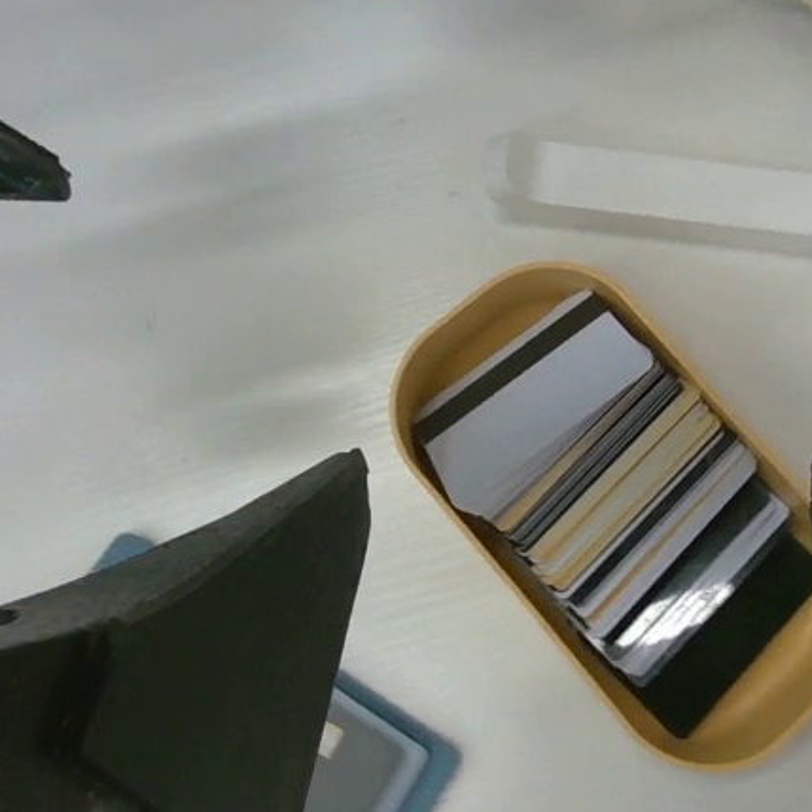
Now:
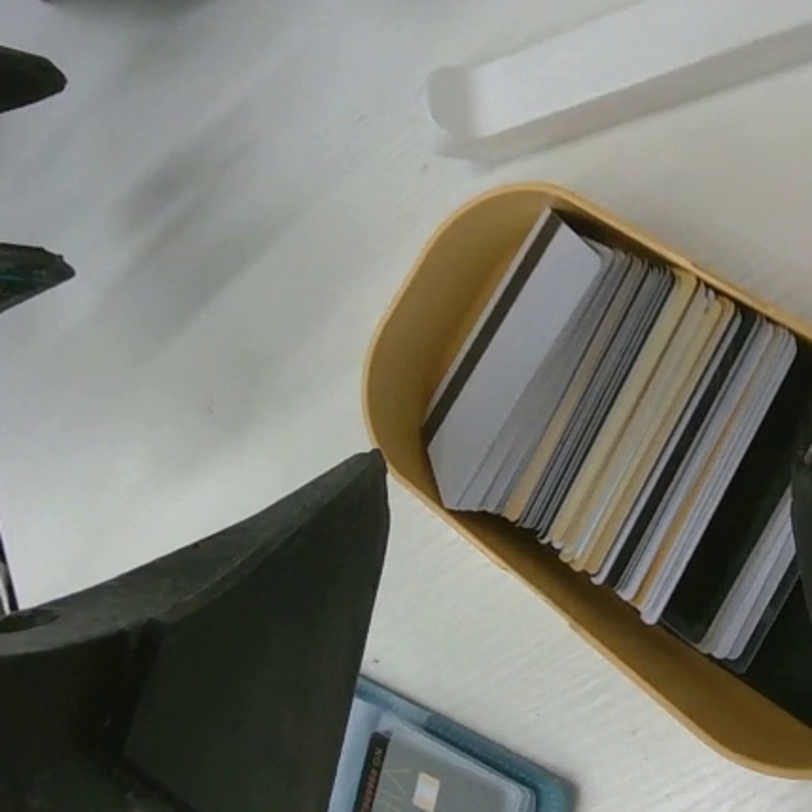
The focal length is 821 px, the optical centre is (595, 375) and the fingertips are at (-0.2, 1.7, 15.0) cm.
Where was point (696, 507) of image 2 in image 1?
[655, 561]
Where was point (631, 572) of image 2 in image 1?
[592, 597]
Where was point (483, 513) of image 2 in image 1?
[479, 518]
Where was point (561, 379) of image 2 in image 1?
[578, 432]
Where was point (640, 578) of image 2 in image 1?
[597, 603]
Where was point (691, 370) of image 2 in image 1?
[679, 457]
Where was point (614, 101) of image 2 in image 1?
[650, 222]
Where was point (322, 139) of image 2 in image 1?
[357, 121]
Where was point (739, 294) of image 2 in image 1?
[728, 416]
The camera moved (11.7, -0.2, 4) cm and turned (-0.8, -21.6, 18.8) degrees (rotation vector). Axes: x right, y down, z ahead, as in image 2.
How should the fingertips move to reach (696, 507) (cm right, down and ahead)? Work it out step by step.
Match in image 1: (655, 561)
Lens distortion: small
Without the rotation = (655, 561) rotated by (0.8, 21.6, -18.8) degrees = (1050, 483)
Shift in x = 1050 − 696 = 354 px
Pixels from centre = 1050 − 595 = 455 px
Depth = (focal length × move right − pixels from centre × move ahead) / shift = (821 × 11.7 − 455 × 4) / 354 = (9605.7 − 1820) / 354 = 7785.7 / 354 = 22.0 cm
Right of the camera = (x − centre x) × depth / focal length = (696 − 595) × 22.0 / 821 = 2.7 cm
Down from the camera = (y − centre y) × depth / focal length = (507 − 375) × 22.0 / 821 = 3.5 cm
From the fingertips = (right, down, depth) − fingertips = (2.7, 3.5, 22.0) − (-0.2, 1.7, 15.0) = (2.9, 1.8, 7.0) cm
Between the fingers? no
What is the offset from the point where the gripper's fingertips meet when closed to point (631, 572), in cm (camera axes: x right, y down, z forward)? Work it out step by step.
Match in image 1: (592, 597)
Lens distortion: small
Without the rotation = (592, 597) rotated by (0.8, 21.6, -18.8) degrees = (990, 539)
Shift in x = 990 − 631 = 359 px
Pixels from centre = 990 − 595 = 395 px
Depth = (focal length × move right − pixels from centre × move ahead) / shift = (821 × 11.7 − 395 × 4) / 359 = (9605.7 − 1580) / 359 = 8025.7 / 359 = 22.4 cm
Right of the camera = (x − centre x) × depth / focal length = (631 − 595) × 22.4 / 821 = 1.0 cm
Down from the camera = (y − centre y) × depth / focal length = (572 − 375) × 22.4 / 821 = 5.4 cm
From the fingertips = (right, down, depth) − fingertips = (1.0, 5.4, 22.4) − (-0.2, 1.7, 15.0) = (1.2, 3.7, 7.4) cm
Between the fingers? no
